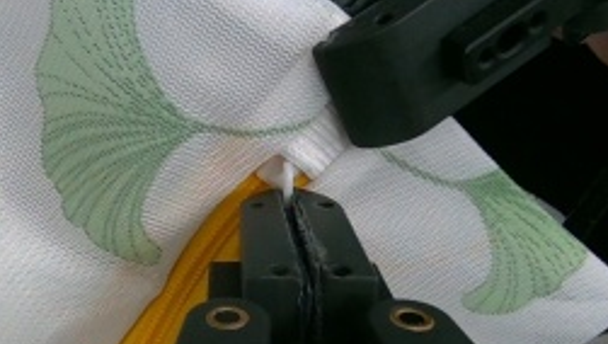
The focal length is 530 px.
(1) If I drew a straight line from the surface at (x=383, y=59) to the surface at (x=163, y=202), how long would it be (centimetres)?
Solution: 6.0
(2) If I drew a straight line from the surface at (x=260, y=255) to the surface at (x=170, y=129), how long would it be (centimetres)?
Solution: 6.1
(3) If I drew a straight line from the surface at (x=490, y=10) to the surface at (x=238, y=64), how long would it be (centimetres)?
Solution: 5.9
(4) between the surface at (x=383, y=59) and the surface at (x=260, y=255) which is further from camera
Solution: surface at (x=383, y=59)
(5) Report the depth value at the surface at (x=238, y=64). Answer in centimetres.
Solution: 13.4
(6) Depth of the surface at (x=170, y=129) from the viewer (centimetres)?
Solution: 13.5
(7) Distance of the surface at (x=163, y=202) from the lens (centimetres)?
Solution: 12.4
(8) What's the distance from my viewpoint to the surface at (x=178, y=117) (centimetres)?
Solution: 13.5
